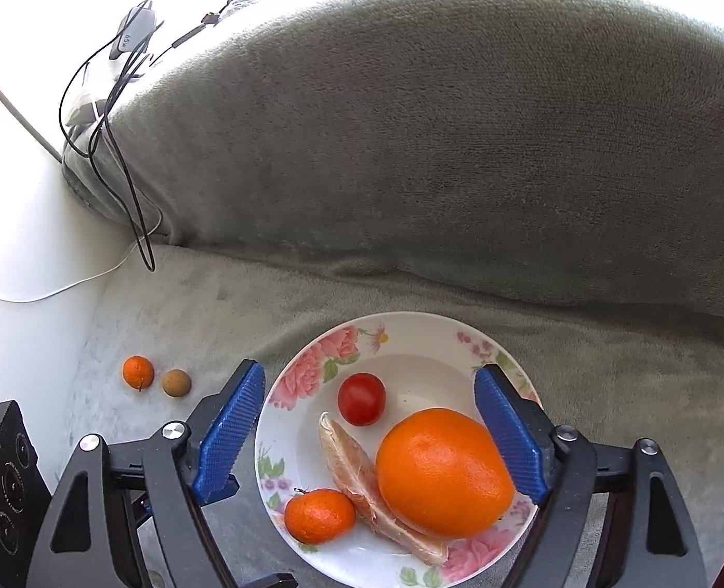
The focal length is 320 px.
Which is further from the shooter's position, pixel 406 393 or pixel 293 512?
pixel 406 393

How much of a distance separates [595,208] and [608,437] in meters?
0.143

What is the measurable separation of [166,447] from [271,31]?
150 mm

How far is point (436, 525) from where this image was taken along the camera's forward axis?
4.72 inches

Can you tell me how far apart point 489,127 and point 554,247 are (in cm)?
8.5

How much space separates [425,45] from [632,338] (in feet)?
0.718

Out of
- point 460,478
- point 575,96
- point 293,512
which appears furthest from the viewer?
point 293,512

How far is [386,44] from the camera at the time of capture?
0.088 meters

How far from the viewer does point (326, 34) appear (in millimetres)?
90

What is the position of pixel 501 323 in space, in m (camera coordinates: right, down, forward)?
(0.095, 0.021, 0.204)

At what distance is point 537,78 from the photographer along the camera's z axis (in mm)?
77

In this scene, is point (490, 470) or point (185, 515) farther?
point (490, 470)

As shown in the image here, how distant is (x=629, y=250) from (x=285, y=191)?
0.215m

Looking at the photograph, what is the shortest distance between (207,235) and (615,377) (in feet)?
1.352

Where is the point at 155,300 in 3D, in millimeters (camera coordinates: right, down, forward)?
(-257, 11, 339)

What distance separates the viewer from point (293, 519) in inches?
5.62

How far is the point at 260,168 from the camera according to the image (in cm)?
18.6

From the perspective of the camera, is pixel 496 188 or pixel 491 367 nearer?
pixel 491 367

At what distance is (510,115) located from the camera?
97mm

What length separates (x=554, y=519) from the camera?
4.2 cm

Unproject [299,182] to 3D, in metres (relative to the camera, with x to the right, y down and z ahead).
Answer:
(-0.039, -0.069, 0.188)

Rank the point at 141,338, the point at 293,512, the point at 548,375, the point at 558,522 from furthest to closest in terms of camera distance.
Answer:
the point at 141,338 > the point at 548,375 > the point at 293,512 > the point at 558,522

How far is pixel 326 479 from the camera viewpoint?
18.9 centimetres
